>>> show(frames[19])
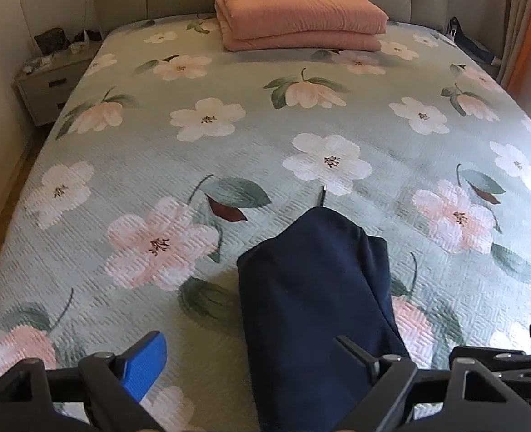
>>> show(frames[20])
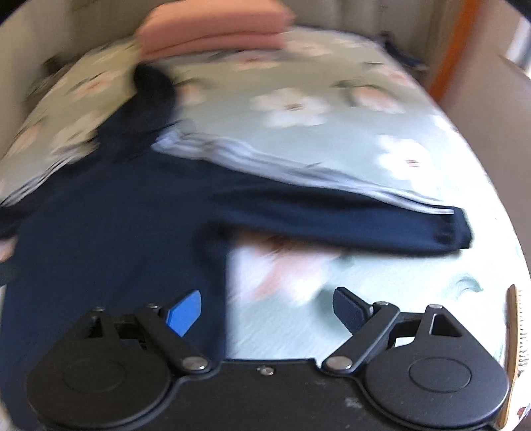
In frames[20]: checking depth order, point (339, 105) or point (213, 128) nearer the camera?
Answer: point (213, 128)
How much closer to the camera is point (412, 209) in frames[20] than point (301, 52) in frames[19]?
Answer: 696 mm
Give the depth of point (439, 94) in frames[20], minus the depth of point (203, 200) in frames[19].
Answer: 509 mm
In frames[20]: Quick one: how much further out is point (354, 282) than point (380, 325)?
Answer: 288 mm
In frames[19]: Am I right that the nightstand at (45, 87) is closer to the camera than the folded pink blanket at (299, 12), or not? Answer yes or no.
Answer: no
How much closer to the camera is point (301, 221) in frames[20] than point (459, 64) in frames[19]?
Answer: 845 mm
